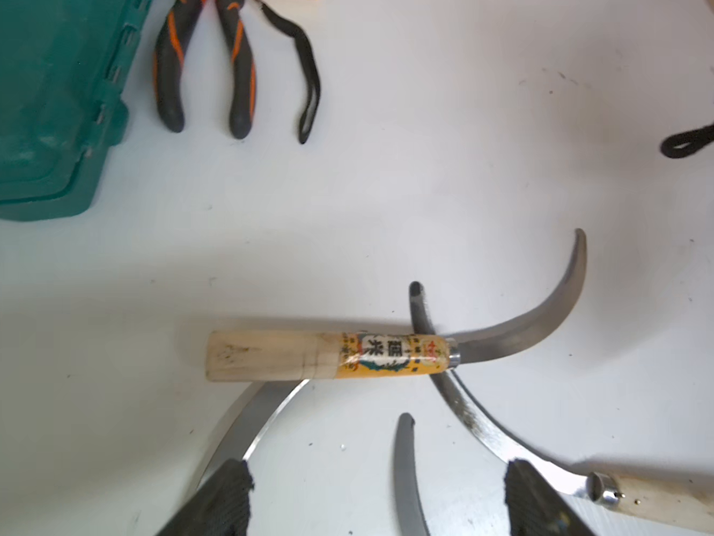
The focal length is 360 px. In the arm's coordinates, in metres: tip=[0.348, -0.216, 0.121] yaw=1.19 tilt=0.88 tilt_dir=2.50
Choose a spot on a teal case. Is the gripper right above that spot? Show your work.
Teal case: at (2, 39)
Where the gripper would land: (318, 452)
Error right in the picture ≈ -0.149 m
Error up in the picture ≈ 0.152 m
Picture right, in the arm's axes = (cos(yaw), sin(yaw)) = (cos(1.19), sin(1.19)) = (0.372, 0.928)
Picture up, in the arm's axes = (-sin(yaw), cos(yaw)) = (-0.928, 0.372)
Move = error right * picture right + error up * picture up = -0.149 * (0.372, 0.928) + 0.152 * (-0.928, 0.372) = (-0.196, -0.082) m
Target = tip + move = (0.348, -0.216) + (-0.196, -0.082) = (0.152, -0.298) m
Length of the move = sqrt((-0.196)^2 + (-0.082)^2) = 0.212 m
Lined up (within 0.02 m)? 0.212 >= 0.02, so no
